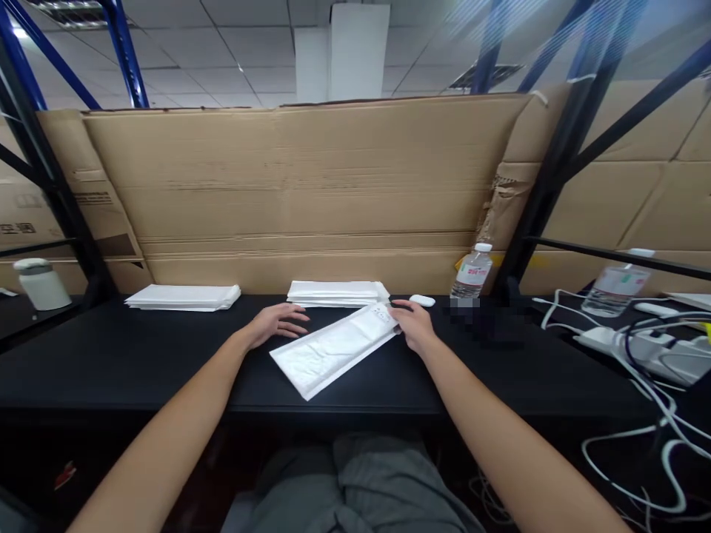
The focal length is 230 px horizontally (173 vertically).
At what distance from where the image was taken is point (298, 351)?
383 mm

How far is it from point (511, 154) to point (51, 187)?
40.97 inches

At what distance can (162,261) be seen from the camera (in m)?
0.556

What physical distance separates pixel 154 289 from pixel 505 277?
95.4 cm

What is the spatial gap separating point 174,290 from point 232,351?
35.1 centimetres

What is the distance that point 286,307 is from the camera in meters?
0.441

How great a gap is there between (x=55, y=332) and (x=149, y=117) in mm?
735

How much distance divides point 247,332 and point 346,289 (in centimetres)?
27.9

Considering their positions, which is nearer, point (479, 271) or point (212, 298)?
point (212, 298)

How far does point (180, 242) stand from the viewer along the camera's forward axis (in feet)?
1.782

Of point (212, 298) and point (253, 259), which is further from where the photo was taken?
point (253, 259)

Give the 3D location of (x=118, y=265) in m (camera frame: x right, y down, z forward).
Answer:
(-0.674, -0.001, 0.531)

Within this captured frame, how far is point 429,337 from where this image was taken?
0.414 meters

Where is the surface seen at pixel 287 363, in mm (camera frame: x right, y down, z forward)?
(-112, 207, 359)

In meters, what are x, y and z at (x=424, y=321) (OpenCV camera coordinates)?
(0.118, 0.131, 0.452)

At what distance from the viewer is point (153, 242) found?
526 mm

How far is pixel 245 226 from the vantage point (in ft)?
1.837

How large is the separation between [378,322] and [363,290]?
0.141 m

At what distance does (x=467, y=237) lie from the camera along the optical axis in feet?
2.227

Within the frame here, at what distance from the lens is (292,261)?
2.034 feet
